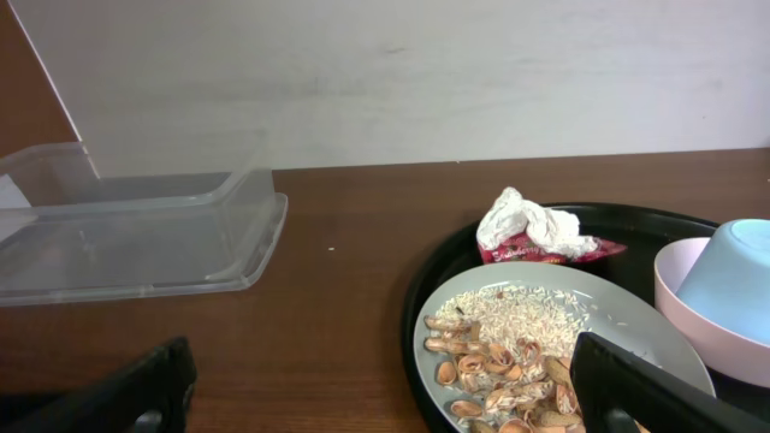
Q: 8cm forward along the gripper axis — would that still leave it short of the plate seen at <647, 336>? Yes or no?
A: yes
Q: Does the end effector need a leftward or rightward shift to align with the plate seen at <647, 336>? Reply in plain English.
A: The plate seen at <647, 336> lies to the gripper's right.
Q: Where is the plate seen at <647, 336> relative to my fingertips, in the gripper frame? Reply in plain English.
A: The hand-frame displacement from the fingertips to the plate seen at <647, 336> is 19.7cm right, 13.6cm down and 15.1cm forward.
